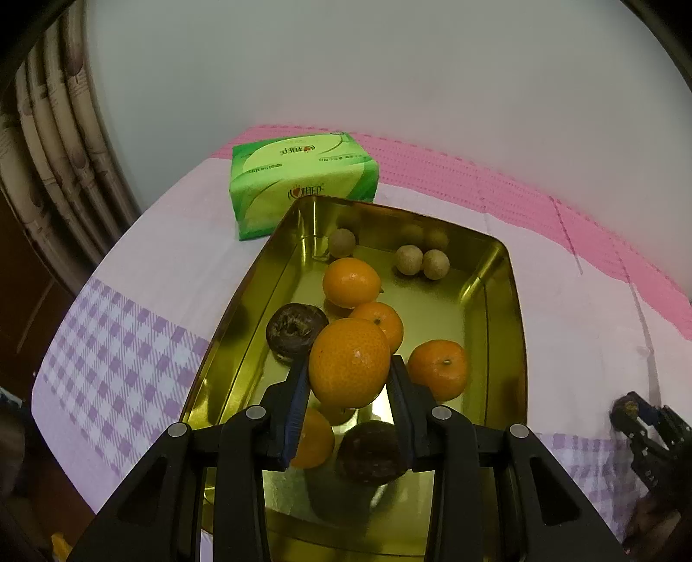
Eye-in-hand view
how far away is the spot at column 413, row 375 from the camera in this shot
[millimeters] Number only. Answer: 155
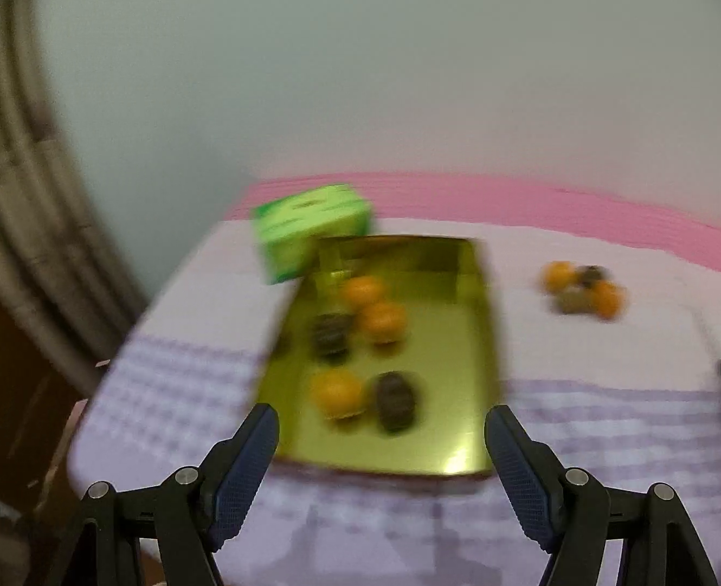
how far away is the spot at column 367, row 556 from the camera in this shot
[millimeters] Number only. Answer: 175
